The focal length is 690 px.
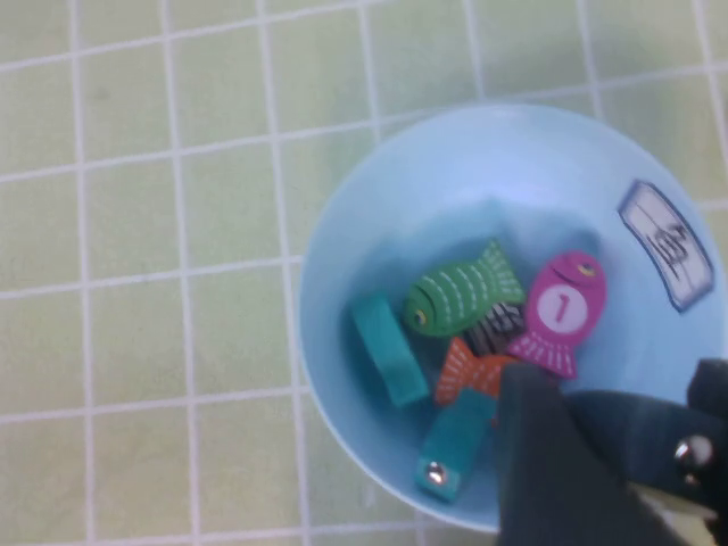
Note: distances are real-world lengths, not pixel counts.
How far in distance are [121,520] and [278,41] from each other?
0.645 feet

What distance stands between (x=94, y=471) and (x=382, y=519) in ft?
0.36

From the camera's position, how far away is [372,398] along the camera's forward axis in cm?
23.2

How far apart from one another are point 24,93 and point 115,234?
7.9cm

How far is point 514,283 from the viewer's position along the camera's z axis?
22.8 centimetres

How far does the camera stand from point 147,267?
0.27 m

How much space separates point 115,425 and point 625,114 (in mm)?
223

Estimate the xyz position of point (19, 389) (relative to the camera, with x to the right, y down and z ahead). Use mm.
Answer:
(-131, 43, 272)

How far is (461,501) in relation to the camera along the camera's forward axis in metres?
0.20

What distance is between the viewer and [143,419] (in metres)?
0.26

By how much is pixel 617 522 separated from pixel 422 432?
0.17 meters

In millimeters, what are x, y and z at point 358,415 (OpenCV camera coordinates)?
(1, 43, 218)

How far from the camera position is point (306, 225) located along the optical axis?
0.873 ft

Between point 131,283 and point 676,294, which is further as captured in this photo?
point 131,283

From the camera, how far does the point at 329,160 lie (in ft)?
0.89

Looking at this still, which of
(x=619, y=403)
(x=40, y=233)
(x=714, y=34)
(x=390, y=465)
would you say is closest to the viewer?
(x=619, y=403)

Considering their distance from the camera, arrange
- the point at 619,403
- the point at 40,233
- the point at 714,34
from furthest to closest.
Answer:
1. the point at 40,233
2. the point at 714,34
3. the point at 619,403

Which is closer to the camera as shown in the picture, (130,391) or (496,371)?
(496,371)

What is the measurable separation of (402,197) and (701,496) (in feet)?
0.49

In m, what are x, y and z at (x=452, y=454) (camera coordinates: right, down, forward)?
(0.030, 0.053, 0.209)

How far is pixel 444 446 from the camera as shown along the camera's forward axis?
0.21 meters

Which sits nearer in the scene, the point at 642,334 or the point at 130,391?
the point at 642,334

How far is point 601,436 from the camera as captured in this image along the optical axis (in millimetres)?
89
